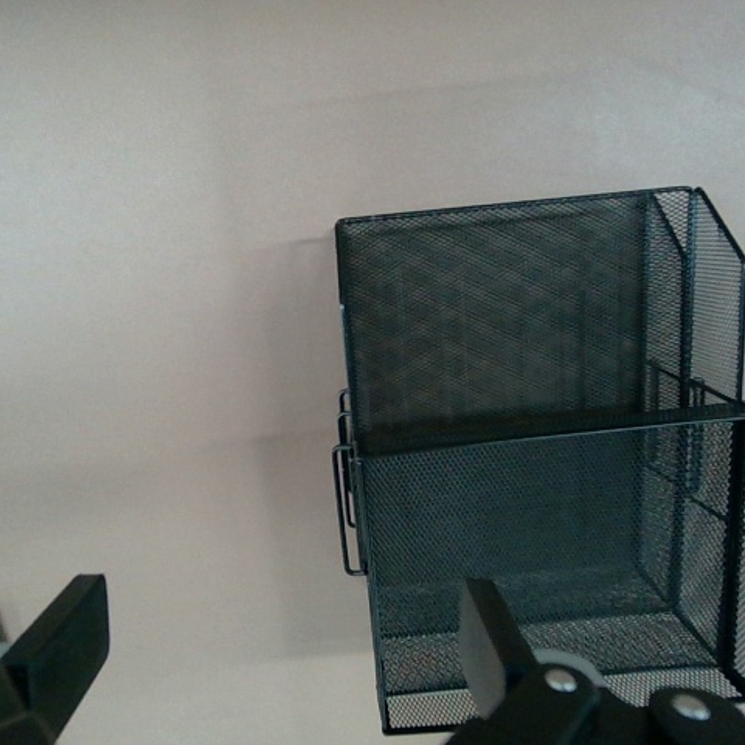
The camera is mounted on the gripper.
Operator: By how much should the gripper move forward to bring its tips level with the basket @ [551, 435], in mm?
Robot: 175 mm
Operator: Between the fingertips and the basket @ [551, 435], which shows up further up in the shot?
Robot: The basket @ [551, 435]
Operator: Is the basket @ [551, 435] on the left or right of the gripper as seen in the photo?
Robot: Right
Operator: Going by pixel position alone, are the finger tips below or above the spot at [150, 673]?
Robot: Above
